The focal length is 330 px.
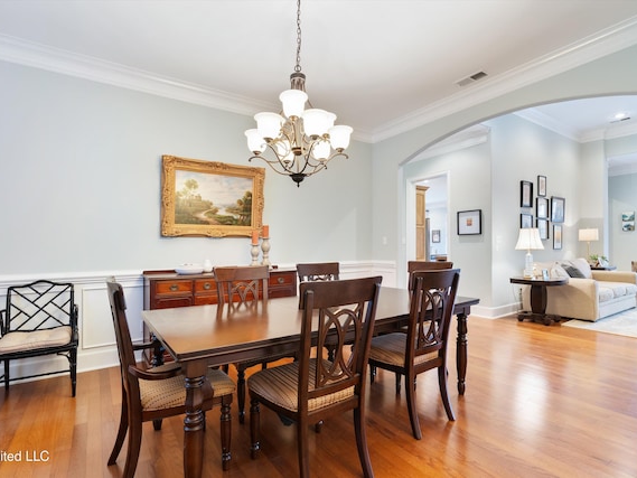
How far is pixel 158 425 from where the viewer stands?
2.03m

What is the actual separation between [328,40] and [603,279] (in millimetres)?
6201

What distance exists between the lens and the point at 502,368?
306cm

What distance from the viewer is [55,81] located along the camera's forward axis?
2872 millimetres

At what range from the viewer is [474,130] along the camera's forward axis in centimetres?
521

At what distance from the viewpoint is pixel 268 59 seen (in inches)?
118

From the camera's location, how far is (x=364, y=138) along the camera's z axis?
4.90 m

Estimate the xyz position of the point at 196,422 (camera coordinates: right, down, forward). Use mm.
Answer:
(-499, 749, 1344)

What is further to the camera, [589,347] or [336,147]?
[589,347]

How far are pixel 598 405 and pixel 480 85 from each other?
2.99 m

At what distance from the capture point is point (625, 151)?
21.4 feet

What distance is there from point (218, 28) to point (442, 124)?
2.69 m

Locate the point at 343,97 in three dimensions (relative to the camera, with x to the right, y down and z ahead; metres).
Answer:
(0.28, -1.61, 3.81)

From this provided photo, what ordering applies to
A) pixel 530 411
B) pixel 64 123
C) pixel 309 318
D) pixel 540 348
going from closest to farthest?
pixel 309 318 < pixel 530 411 < pixel 64 123 < pixel 540 348

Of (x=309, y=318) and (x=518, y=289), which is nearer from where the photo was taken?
(x=309, y=318)

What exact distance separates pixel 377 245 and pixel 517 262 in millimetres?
2464

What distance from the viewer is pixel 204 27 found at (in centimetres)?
255

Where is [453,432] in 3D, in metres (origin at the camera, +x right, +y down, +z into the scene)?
(0.81, 1.17, 2.03)

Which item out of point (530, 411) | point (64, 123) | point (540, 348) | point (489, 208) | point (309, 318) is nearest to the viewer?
point (309, 318)

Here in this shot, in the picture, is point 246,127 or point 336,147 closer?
point 336,147

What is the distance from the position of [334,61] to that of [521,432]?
315 centimetres

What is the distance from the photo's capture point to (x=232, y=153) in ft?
12.4

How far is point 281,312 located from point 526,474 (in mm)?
1494
